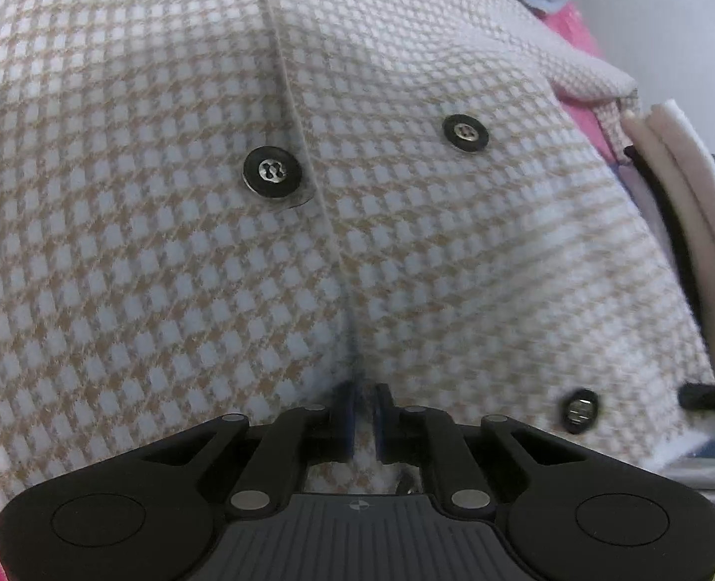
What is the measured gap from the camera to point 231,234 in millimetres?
134

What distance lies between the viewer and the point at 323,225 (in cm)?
15.1

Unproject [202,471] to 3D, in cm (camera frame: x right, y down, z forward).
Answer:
(-3.3, 3.8, 6.7)

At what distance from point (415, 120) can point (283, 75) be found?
0.253 ft

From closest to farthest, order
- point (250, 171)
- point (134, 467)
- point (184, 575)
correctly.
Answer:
point (184, 575) → point (134, 467) → point (250, 171)

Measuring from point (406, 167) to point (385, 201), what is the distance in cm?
2.6

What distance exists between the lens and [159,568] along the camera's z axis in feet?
0.129

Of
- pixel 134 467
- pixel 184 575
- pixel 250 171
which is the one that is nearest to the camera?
pixel 184 575

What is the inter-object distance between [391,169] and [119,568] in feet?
0.590

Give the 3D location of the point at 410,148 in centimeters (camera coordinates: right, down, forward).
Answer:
(2.7, -7.4, 18.3)

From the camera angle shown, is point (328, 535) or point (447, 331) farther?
point (447, 331)

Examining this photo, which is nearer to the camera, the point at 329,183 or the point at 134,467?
the point at 134,467

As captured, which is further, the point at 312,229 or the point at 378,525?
the point at 312,229

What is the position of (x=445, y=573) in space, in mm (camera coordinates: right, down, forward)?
(13, 43, 43)

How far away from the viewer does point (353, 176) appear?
163mm

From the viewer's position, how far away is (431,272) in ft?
0.554

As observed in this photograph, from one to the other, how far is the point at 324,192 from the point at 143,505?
0.134m

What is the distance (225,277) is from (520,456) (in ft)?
0.365

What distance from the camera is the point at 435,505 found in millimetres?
59

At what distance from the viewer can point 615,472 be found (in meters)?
0.059

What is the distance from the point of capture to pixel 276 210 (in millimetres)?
144

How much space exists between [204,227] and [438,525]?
0.123m

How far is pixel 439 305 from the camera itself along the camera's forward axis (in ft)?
0.549
